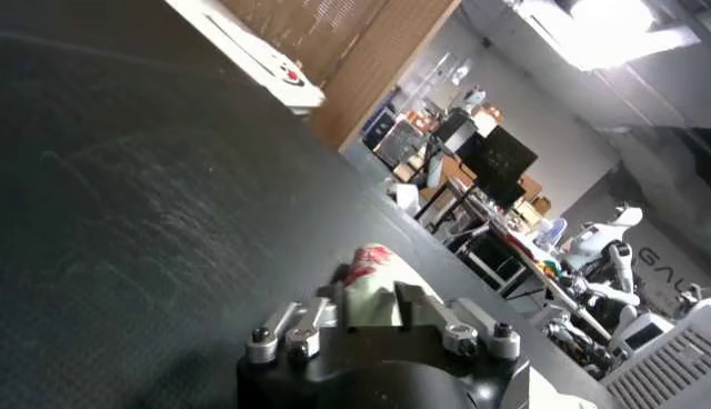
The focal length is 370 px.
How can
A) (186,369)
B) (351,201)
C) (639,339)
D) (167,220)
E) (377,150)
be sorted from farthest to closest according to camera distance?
(377,150)
(639,339)
(351,201)
(167,220)
(186,369)

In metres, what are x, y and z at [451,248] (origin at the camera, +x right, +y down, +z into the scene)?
(0.619, 0.278, 2.360)

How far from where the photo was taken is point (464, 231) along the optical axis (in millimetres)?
2335

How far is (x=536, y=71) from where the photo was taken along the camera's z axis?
6.745m

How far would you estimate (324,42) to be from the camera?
1364mm

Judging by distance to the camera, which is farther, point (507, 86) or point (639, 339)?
point (507, 86)

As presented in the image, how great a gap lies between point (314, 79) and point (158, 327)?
1377 mm

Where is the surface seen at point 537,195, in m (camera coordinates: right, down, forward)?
(3.615, -0.204, 7.239)

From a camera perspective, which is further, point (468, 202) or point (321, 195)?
point (468, 202)

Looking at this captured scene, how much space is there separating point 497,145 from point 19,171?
241.3cm

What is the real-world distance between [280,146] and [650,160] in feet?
27.751

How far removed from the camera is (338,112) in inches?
46.68

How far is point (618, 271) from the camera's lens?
8.416 feet

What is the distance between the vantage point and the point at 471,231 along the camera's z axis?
7.447ft

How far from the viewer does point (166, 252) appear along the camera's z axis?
177mm

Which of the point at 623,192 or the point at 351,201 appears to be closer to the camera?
the point at 351,201

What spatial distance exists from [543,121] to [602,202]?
2.120 m

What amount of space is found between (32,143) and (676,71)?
6613 mm

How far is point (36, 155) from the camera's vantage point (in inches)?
6.55

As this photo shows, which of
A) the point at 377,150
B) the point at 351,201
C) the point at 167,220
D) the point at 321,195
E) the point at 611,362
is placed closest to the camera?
the point at 167,220

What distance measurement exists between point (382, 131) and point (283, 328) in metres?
7.379

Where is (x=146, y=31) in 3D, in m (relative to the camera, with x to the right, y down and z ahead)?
(-0.240, -0.198, 0.413)

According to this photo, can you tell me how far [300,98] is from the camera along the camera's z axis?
34.07 inches
